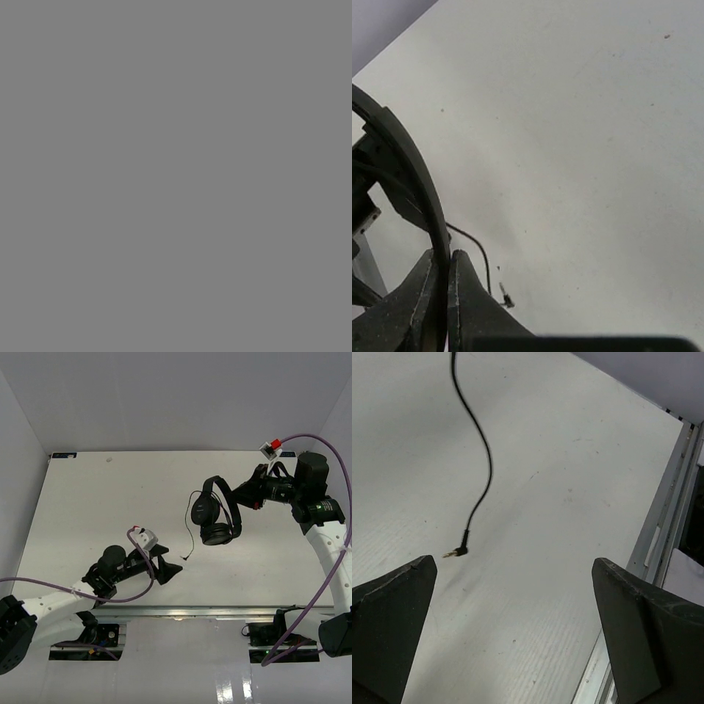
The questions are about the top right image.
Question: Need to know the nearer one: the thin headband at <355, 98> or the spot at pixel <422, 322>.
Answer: The nearer one is the spot at pixel <422, 322>.

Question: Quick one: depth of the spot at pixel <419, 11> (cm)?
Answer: I'd estimate 84.6 cm.

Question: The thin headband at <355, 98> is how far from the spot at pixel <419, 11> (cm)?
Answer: I get 81.9 cm.

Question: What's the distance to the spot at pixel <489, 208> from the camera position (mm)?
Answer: Approximately 546 mm.

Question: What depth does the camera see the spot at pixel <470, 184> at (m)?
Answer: It's roughly 0.576 m from the lens.

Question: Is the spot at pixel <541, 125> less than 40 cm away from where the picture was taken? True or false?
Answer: False

